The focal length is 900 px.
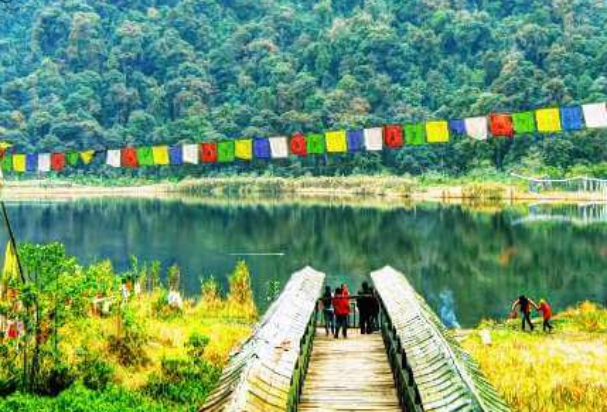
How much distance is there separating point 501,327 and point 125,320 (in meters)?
8.73

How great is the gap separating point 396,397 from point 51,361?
4.98 metres

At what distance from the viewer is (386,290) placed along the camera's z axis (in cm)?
1202

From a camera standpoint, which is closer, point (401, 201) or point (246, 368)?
point (246, 368)

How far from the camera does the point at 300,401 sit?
8674 millimetres

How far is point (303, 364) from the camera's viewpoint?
9.72 m

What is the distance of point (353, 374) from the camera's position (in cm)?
996

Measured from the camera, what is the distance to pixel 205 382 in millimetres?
11290

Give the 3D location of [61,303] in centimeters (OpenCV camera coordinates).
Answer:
(-309, 125, 1183)

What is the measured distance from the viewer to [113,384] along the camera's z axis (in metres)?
11.5

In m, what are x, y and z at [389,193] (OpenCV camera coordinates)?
(6.25, -0.92, 64.70)

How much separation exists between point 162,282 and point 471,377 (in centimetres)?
2092

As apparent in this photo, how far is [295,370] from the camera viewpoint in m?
7.48

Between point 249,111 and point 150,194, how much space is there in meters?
11.6

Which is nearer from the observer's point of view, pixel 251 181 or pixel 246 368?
pixel 246 368

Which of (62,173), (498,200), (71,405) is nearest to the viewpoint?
(71,405)

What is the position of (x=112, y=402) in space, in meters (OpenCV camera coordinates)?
(-1.93, 2.00, 9.33)

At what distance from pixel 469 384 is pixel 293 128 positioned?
215 feet

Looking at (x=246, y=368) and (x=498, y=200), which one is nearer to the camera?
(x=246, y=368)

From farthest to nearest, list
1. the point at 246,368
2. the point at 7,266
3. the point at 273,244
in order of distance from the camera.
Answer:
the point at 273,244 > the point at 7,266 > the point at 246,368

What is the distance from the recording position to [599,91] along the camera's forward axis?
65.7 m

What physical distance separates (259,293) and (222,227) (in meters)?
19.9

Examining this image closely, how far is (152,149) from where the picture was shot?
24.7 m
